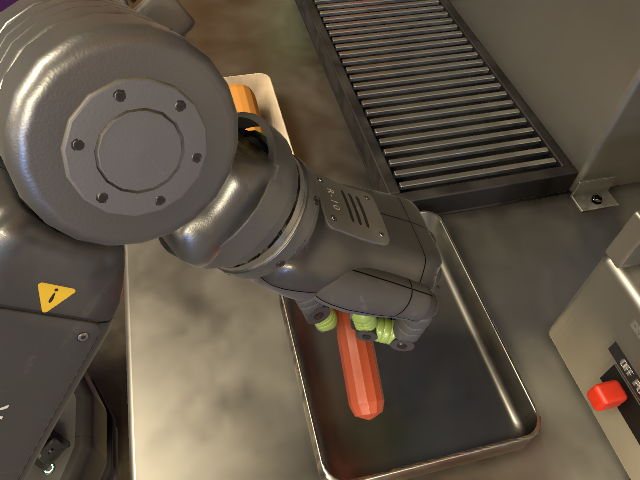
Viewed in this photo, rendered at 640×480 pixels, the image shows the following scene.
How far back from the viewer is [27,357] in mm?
173

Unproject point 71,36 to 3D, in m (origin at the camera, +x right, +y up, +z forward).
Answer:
(-0.063, 0.051, 0.135)

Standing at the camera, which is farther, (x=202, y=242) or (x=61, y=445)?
(x=61, y=445)

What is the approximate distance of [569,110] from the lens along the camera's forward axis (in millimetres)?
500

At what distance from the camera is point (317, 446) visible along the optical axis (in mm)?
339

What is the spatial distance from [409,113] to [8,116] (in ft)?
1.625

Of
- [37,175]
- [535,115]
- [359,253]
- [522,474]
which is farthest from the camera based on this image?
[535,115]

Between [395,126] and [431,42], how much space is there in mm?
161

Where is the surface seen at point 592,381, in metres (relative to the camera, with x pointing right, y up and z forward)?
(0.190, -0.099, 0.374)

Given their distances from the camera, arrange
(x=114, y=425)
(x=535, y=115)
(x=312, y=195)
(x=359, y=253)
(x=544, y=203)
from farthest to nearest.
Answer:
(x=114, y=425)
(x=535, y=115)
(x=544, y=203)
(x=359, y=253)
(x=312, y=195)

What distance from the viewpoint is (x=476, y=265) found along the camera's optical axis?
1.532 feet

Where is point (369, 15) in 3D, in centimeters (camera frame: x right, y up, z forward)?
(6.1, 27.7, 66.2)

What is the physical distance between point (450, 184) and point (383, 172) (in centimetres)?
7.5

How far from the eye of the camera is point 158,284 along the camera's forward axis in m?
0.445

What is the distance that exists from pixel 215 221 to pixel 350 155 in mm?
374

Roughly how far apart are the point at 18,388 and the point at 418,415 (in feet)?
0.904

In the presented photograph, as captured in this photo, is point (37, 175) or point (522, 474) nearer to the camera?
point (37, 175)

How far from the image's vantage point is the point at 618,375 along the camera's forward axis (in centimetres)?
34.4

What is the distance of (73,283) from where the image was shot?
17.0 cm

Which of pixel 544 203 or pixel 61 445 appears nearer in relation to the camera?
pixel 544 203

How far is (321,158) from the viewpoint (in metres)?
0.544

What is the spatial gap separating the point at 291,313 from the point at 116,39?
1.021 ft

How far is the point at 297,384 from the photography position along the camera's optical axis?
0.395m
